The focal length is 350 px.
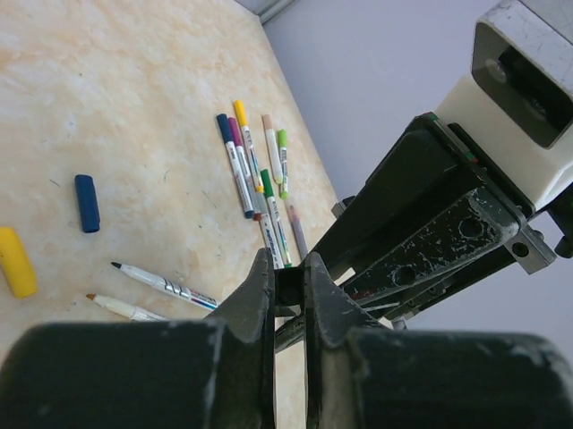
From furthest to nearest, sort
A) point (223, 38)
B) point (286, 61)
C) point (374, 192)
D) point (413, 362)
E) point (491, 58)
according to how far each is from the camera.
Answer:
1. point (286, 61)
2. point (223, 38)
3. point (374, 192)
4. point (491, 58)
5. point (413, 362)

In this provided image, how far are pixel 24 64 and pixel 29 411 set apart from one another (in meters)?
0.311

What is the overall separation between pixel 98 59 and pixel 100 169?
117 mm

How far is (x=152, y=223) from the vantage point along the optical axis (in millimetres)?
298

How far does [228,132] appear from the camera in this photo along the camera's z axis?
1.430 ft

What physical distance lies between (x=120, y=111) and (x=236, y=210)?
15.8 centimetres

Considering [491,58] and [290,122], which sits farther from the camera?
[290,122]

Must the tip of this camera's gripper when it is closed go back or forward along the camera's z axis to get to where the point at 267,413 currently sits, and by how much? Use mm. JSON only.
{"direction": "back", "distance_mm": 64}

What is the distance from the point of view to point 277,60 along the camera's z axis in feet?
2.527

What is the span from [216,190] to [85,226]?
0.532 feet

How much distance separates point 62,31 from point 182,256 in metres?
0.217

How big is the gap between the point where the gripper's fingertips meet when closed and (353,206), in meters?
0.037

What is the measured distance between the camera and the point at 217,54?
0.509m

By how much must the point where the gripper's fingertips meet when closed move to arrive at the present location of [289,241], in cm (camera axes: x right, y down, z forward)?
(-0.3, 1.7, 33.0)

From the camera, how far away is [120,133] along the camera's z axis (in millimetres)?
305

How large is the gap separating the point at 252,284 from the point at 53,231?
19.1 cm

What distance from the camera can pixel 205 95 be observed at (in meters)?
0.442

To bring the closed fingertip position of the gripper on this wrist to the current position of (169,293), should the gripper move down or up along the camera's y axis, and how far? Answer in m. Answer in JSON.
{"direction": "down", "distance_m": 0.044}

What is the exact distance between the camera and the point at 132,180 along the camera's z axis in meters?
0.296

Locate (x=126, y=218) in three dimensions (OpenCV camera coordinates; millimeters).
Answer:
(-131, 3, 278)

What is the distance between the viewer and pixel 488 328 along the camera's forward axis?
1.34 inches

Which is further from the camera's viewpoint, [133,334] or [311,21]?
[311,21]

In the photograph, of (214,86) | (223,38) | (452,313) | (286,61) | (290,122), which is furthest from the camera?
(286,61)

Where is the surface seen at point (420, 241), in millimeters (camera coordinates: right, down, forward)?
(53, 11, 142)

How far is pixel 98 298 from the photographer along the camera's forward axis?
0.756 ft

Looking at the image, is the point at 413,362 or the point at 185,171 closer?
the point at 413,362

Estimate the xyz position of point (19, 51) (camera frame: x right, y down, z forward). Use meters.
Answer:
(-0.200, -0.121, 0.255)
